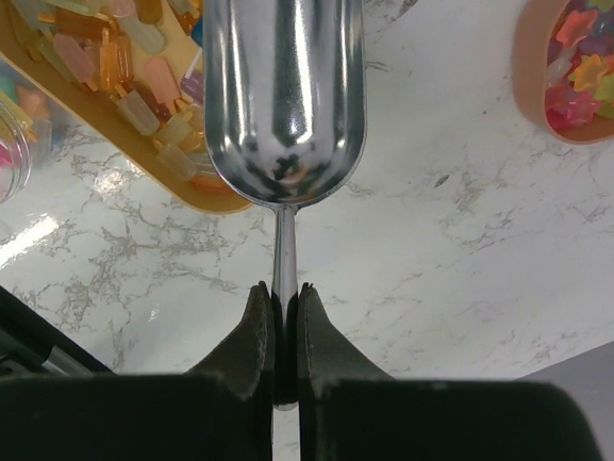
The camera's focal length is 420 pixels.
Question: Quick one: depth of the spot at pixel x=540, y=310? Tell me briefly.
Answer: Close to 410 mm.

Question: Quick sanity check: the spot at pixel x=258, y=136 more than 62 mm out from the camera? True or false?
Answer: True

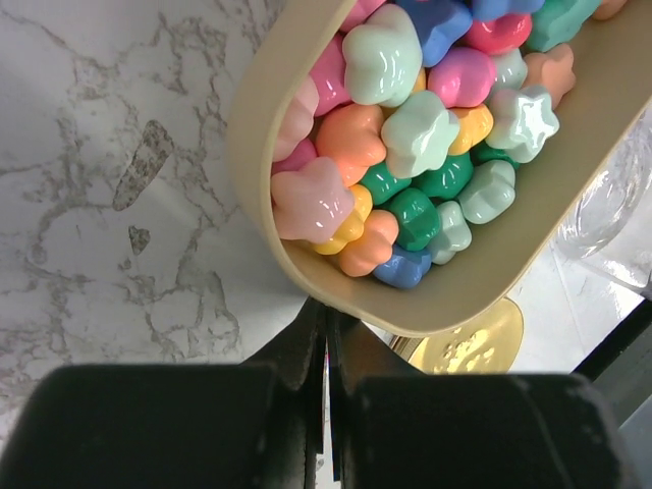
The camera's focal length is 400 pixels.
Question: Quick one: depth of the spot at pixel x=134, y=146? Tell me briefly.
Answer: Close to 106 mm.

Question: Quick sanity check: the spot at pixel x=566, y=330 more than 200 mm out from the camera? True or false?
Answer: True

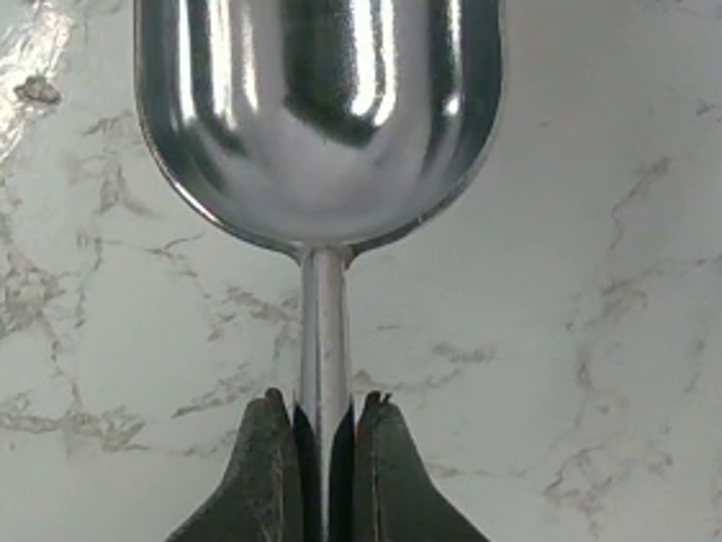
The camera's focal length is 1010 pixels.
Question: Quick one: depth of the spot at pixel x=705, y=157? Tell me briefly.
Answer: Close to 277 mm.

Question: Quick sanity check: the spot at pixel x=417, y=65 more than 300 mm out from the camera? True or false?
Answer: False

